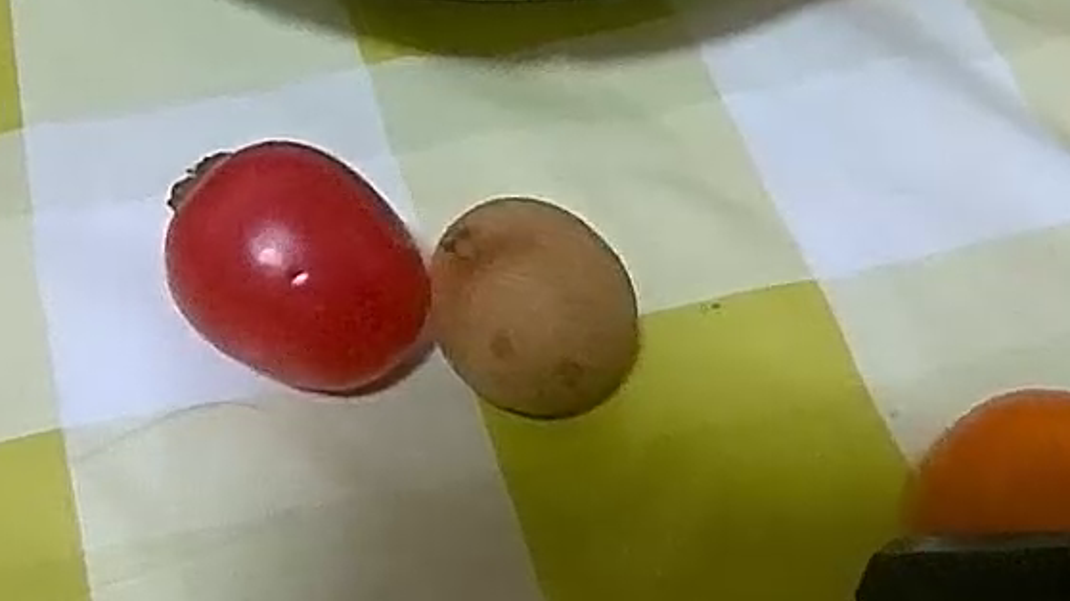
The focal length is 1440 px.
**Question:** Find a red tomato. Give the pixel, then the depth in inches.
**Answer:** [295, 268], 7.1 in

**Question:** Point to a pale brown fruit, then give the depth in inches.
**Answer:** [535, 307], 7.2 in

